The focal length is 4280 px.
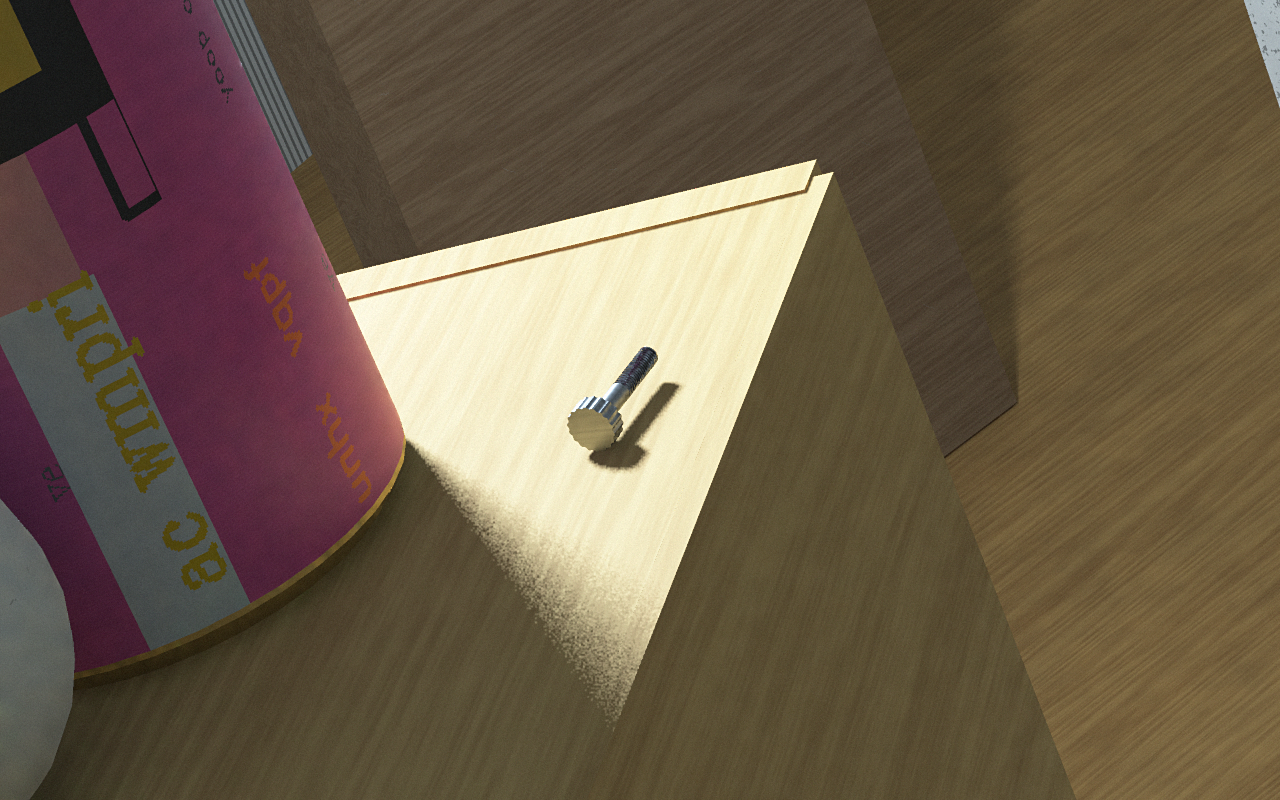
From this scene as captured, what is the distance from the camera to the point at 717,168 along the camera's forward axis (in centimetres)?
340.5

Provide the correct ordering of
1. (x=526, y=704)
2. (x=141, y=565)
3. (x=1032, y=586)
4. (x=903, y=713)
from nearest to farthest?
(x=526, y=704), (x=141, y=565), (x=903, y=713), (x=1032, y=586)

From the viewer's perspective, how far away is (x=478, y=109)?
3264 mm

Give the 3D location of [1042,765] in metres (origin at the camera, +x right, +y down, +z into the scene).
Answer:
(0.063, 0.057, 0.672)

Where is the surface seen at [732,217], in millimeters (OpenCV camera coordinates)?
(14, -27, 636)

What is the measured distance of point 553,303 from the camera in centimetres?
63.2

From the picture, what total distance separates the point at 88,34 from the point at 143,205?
2.4cm

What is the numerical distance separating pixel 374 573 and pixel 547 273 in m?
0.082

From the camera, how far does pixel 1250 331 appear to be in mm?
3592

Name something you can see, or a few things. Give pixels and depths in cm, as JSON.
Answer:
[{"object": "bolt", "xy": [602, 413], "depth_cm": 57.9}]

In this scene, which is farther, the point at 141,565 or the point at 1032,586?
the point at 1032,586

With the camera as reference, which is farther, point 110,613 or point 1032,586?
point 1032,586

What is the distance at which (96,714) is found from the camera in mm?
569

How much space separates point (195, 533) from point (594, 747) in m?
0.077

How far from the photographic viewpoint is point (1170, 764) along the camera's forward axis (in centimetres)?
306.3

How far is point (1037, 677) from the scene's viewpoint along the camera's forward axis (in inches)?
127.30

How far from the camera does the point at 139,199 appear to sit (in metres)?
0.550

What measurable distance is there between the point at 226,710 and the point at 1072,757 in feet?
8.522
